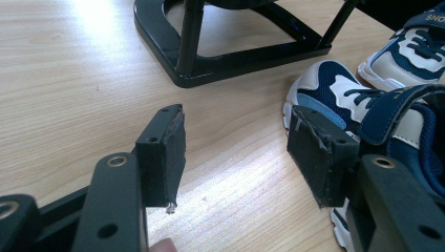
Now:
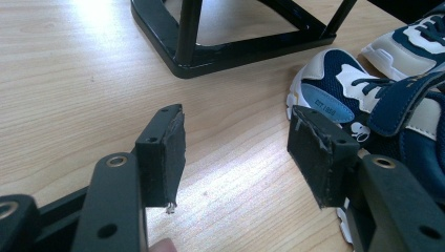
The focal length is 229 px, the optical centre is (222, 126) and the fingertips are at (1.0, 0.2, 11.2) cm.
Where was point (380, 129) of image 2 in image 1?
[369, 138]
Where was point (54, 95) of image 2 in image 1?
[61, 103]
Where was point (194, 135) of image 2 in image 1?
[194, 143]
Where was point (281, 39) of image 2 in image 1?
[279, 49]
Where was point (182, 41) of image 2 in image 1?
[183, 52]
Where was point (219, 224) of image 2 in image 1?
[218, 227]
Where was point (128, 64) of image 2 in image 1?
[131, 74]
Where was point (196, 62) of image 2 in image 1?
[197, 72]
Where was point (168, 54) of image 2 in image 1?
[170, 64]
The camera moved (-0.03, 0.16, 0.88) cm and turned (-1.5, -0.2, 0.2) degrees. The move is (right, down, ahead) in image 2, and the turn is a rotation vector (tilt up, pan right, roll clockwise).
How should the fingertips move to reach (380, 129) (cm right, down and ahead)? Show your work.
Match in image 1: (369, 138)
Lens distortion: small
With the camera's turn undone = (369, 138) rotated by (1.5, 0.2, -0.2) degrees = (370, 132)
Disparity in x = 370 - 380 = -10 px
Pixels from centre = 370 - 222 = 148 px
Depth = (focal length · move right - pixels from centre · move ahead) / disparity = (229 · (-0.03) - 148 · 0.88) / (-10) = (-6.87 - 130.24) / (-10) = -137.11 / (-10) = 13.7 cm
Right of the camera = (x - centre x) · depth / focal length = (380 - 222) · 13.7 / 229 = 9.5 cm
Down from the camera = (y - centre y) · depth / focal length = (129 - 126) · 13.7 / 229 = 0.2 cm
Offset = (right, down, depth) - fingertips = (9.5, 0.2, 13.7) - (1.0, 0.2, 11.2) = (8.5, 0.0, 2.5) cm
Between the fingers? no
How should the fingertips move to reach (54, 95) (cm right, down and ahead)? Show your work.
Match in image 1: (61, 103)
Lens distortion: small
With the camera's turn undone = (61, 103) rotated by (1.5, 0.2, -0.2) degrees = (62, 98)
Disparity in x = 62 - 54 = 8 px, too small to triangulate
Depth ≈ 17.7 cm
Right of the camera ≈ -13.2 cm
Down from the camera ≈ -2.4 cm
Offset = (right, down, depth) - fingertips = (-13.2, -2.4, 17.7) - (1.0, 0.2, 11.2) = (-14.2, -2.6, 6.5) cm
Between the fingers? no
